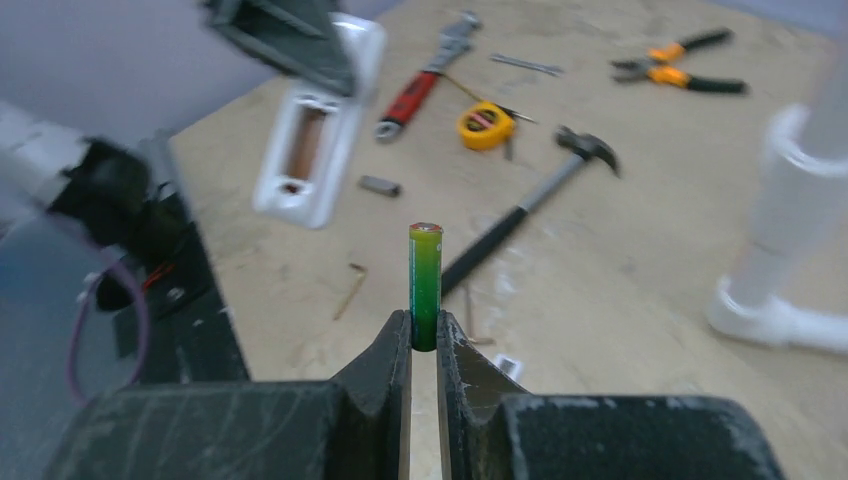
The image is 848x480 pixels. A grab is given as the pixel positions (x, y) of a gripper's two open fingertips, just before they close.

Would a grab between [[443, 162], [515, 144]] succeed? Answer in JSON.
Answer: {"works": false, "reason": "slips"}

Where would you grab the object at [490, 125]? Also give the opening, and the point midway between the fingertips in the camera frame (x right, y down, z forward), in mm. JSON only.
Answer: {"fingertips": [[453, 140], [522, 123]], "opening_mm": 83, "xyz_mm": [65, -134, 510]}

